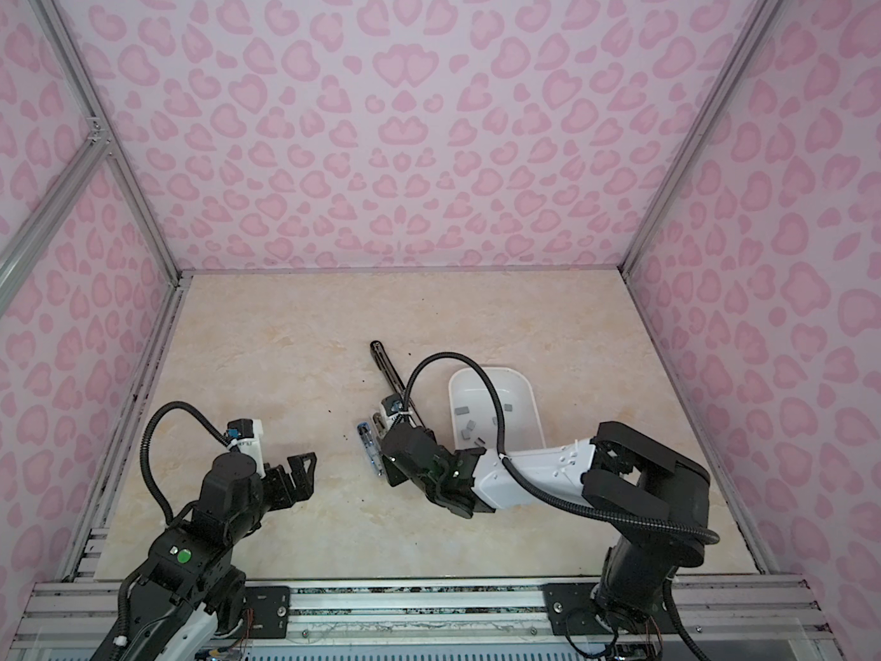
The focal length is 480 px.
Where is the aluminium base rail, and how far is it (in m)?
(730, 616), 0.744 m
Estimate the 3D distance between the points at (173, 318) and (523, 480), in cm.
93.2
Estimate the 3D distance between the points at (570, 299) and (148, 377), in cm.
101.4
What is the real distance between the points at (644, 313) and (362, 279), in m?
0.716
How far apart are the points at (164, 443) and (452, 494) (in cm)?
60.2
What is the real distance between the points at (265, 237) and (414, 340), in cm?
45.6
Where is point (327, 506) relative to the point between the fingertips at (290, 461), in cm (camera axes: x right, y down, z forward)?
5.8, 9.5, 4.4
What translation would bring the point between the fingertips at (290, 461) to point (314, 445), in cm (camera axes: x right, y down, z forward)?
2.6, 0.7, 12.1
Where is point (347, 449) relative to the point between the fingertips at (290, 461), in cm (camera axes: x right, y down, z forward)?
9.0, 1.3, 11.4
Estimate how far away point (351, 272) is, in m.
1.245
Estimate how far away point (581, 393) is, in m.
1.006
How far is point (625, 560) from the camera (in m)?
0.564
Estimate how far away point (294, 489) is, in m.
0.725
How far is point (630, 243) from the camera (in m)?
1.208
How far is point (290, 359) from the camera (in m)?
1.066
